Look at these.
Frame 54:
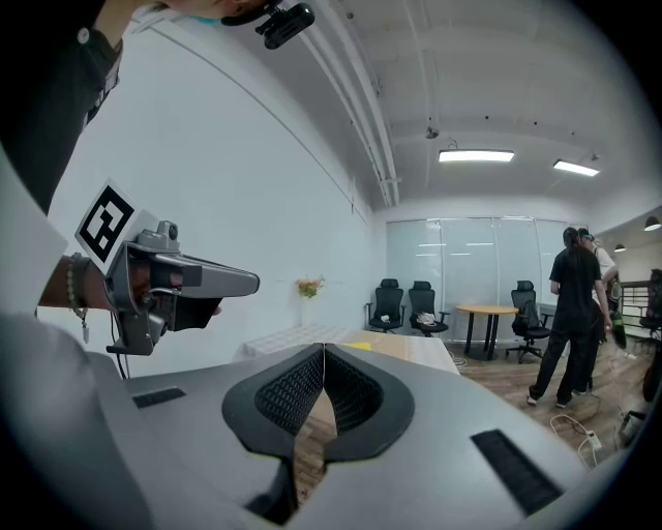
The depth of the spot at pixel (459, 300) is 2.38 m.
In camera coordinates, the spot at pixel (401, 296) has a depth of 2.70 m.
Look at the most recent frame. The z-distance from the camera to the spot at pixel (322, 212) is 1.38 m.
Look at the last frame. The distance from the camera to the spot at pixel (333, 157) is 1.57 m.
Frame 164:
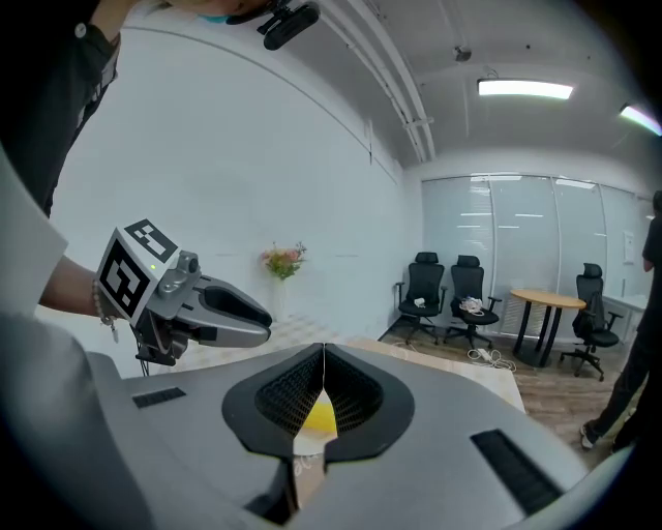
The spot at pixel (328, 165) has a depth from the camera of 0.94 m.
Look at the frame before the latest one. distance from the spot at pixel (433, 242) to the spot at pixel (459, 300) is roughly 1.21 m
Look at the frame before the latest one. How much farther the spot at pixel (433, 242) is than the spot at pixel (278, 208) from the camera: 1.81 m.
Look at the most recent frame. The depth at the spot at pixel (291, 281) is 0.78 m.
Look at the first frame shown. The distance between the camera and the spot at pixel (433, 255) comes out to 2.70 m.
